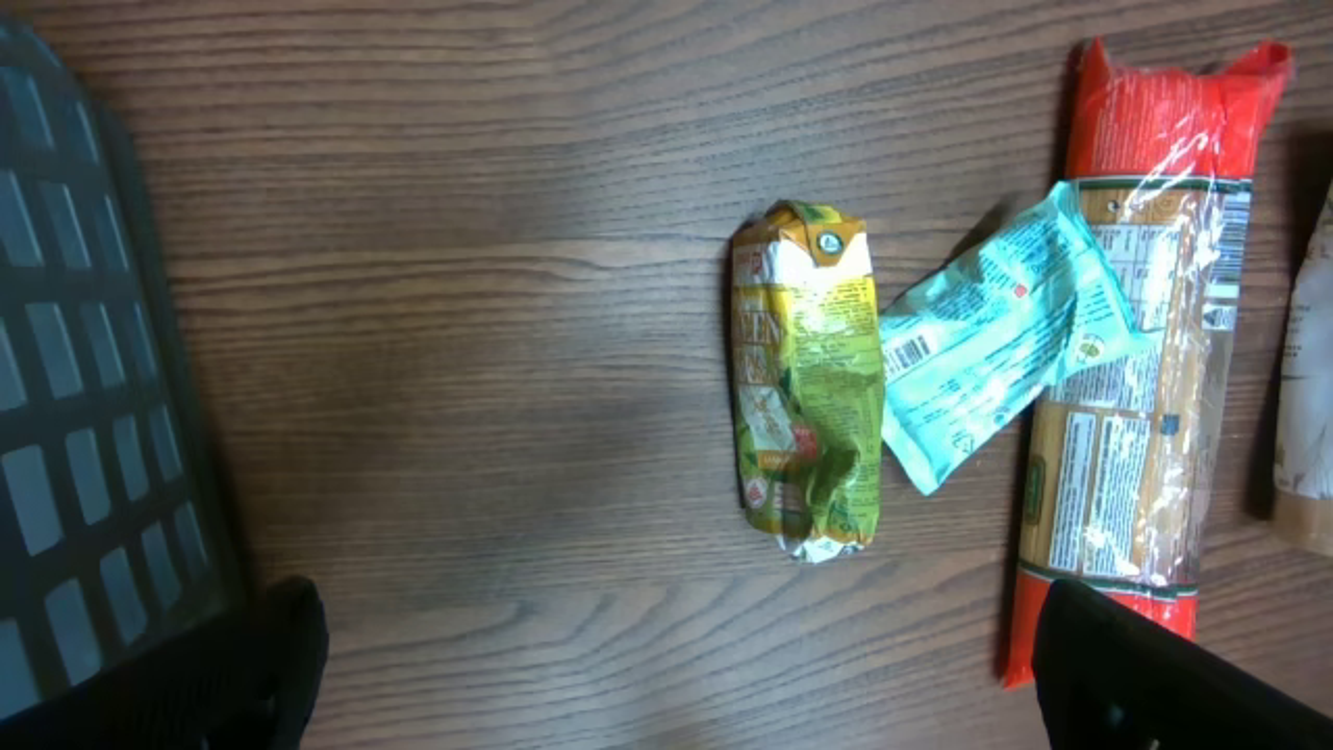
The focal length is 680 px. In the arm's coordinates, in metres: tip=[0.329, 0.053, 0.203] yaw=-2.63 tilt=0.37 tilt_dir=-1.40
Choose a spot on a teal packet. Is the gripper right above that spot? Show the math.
Teal packet: at (1015, 319)
Spot straight below the gripper: (608, 399)
Offset right in the picture ≈ 0.174 m
Offset up in the picture ≈ 0.038 m
Picture right, in the arm's axes = (cos(yaw), sin(yaw)) = (cos(-2.63), sin(-2.63)) = (-0.872, -0.490)
Picture up, in the arm's axes = (-sin(yaw), cos(yaw)) = (0.490, -0.872)
Move = offset right × picture right + offset up × picture up = 0.174 × (-0.872, -0.490) + 0.038 × (0.490, -0.872) = (-0.133, -0.118) m
Goal = tip + move = (0.329, 0.053) + (-0.133, -0.118) = (0.196, -0.065) m
Length of the move = √((-0.133)² + (-0.118)²) = 0.178 m
Lined up (within 0.02 m)? 0.178 ≥ 0.02, so no
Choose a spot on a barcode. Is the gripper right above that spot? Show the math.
Barcode: at (1223, 288)
Spot straight below the gripper: (608, 399)
Offset right in the picture ≈ 0.264 m
Offset up in the picture ≈ 0.052 m
Picture right, in the arm's axes = (cos(yaw), sin(yaw)) = (cos(-2.63), sin(-2.63)) = (-0.872, -0.490)
Picture up, in the arm's axes = (-sin(yaw), cos(yaw)) = (0.490, -0.872)
Move = offset right × picture right + offset up × picture up = 0.264 × (-0.872, -0.490) + 0.052 × (0.490, -0.872) = (-0.205, -0.175) m
Goal = tip + move = (0.329, 0.053) + (-0.205, -0.175) = (0.124, -0.122) m
Length of the move = √((-0.205)² + (-0.175)²) = 0.270 m
Lined up (within 0.02 m)? 0.270 ≥ 0.02, so no
